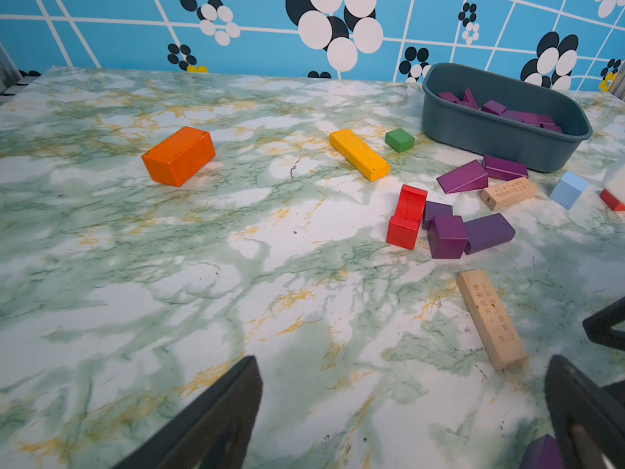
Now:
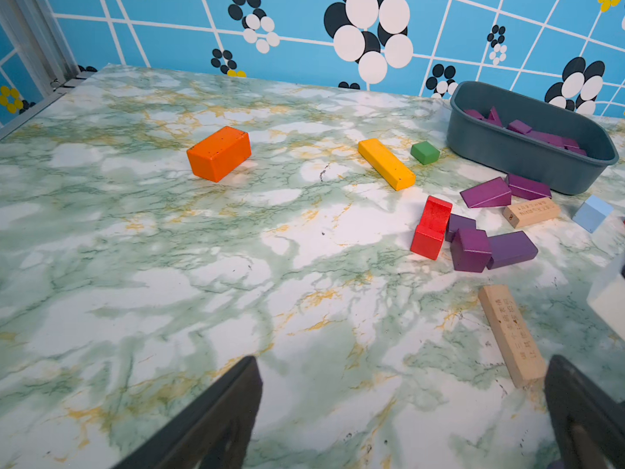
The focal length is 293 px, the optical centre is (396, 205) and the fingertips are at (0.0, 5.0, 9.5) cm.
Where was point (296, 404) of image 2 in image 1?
[271, 411]
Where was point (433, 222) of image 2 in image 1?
[409, 211]
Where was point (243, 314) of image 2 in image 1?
[212, 324]
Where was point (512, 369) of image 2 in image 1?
[491, 353]
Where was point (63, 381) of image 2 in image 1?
[14, 414]
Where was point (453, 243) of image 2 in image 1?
[430, 231]
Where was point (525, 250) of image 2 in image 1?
[502, 233]
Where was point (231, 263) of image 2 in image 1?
[197, 271]
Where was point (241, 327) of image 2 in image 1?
[210, 338]
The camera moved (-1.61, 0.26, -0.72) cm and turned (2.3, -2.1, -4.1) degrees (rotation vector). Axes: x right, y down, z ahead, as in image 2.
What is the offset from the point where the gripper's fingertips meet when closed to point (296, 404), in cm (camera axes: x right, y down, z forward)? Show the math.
Same point in image 1: (271, 411)
Lens distortion: small
Without the rotation = (271, 411) rotated by (-2.3, 2.1, 4.1) degrees = (265, 416)
Parallax in x = 265 - 296 = -31 px
Pixels from centre = 265 - 396 = -131 px
Depth = (focal length * move right - pixels from centre * move ahead) / parallax = (293 * (-1.61) - (-131) * (-0.72)) / (-31) = (-471.73 - 94.32) / (-31) = -566.05 / (-31) = 18.3 cm
Right of the camera ~ -6.3 cm
Down from the camera ~ 11.7 cm
From the fingertips = (right, down, depth) - fingertips = (-6.3, 11.7, 18.3) - (0.0, 5.0, 9.5) = (-6.3, 6.7, 8.8) cm
Would closing now pinch that exact spot? no
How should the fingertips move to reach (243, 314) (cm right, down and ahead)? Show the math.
Same point in image 1: (212, 324)
Lens distortion: small
Without the rotation = (212, 324) rotated by (-2.3, 2.1, 4.1) degrees = (216, 322)
Parallax in x = 216 - 243 = -27 px
Pixels from centre = 216 - 396 = -180 px
Depth = (focal length * move right - pixels from centre * move ahead) / parallax = (293 * (-1.61) - (-180) * (-0.72)) / (-27) = (-471.73 - 129.6) / (-27) = -601.33 / (-27) = 22.3 cm
Right of the camera ~ -11.7 cm
Down from the camera ~ 7.9 cm
From the fingertips = (right, down, depth) - fingertips = (-11.7, 7.9, 22.3) - (0.0, 5.0, 9.5) = (-11.7, 2.9, 12.8) cm
Would closing now pinch that exact spot? no
